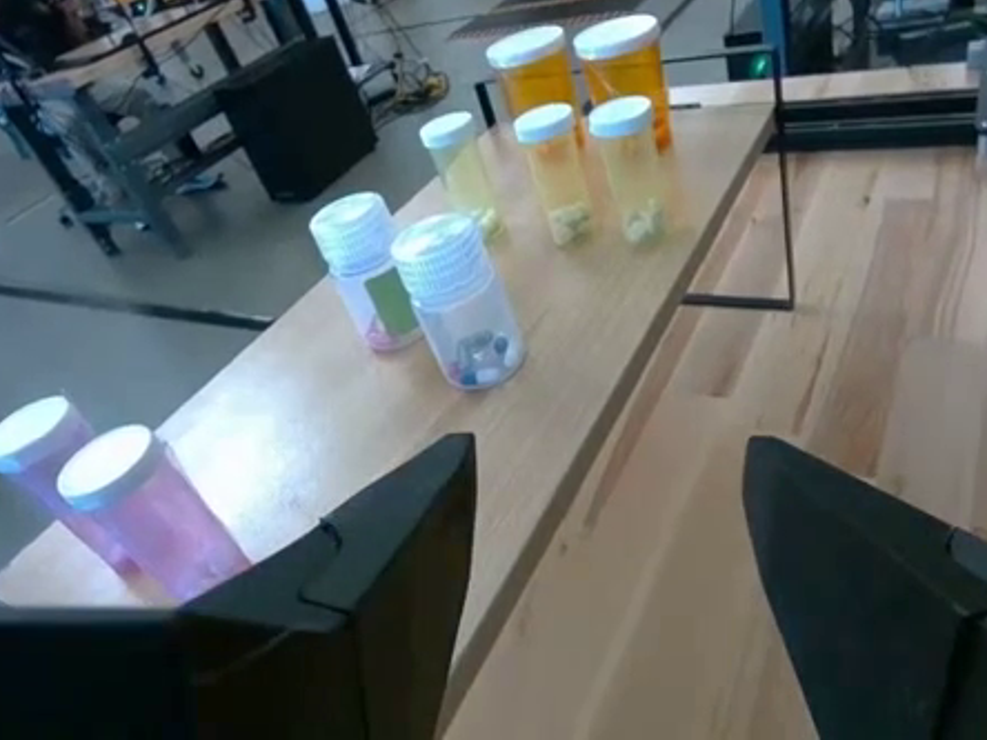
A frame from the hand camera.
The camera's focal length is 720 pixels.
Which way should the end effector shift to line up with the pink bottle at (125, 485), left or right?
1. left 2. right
1. left
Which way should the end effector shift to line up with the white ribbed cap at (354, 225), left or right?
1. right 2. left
2. left
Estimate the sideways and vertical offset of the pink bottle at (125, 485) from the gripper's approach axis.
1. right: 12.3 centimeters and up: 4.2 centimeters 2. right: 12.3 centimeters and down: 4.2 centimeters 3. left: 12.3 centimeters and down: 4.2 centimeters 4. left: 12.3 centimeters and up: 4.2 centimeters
3. left: 12.3 centimeters and down: 4.2 centimeters
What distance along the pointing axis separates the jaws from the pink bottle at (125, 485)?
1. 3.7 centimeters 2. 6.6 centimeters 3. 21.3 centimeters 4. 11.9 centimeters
2. 6.6 centimeters
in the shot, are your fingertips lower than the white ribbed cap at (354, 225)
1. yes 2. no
1. yes
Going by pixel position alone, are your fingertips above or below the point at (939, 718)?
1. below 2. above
2. above
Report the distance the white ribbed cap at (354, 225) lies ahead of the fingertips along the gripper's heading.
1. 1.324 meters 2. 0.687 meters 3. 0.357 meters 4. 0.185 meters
4. 0.185 meters
